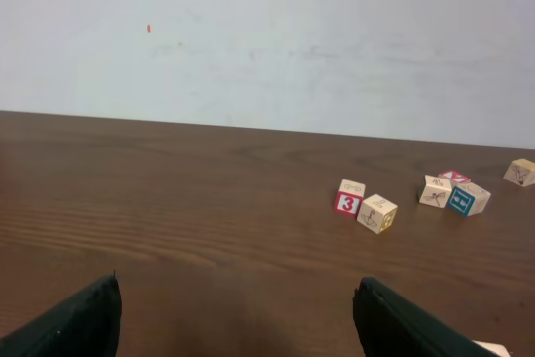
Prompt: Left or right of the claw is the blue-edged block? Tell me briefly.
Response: Measured against the claw, the blue-edged block lies right.

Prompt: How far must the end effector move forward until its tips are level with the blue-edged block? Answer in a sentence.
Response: The forward offset of the blue-edged block from the gripper's fingertips along the gripper's axis is 278 millimeters.

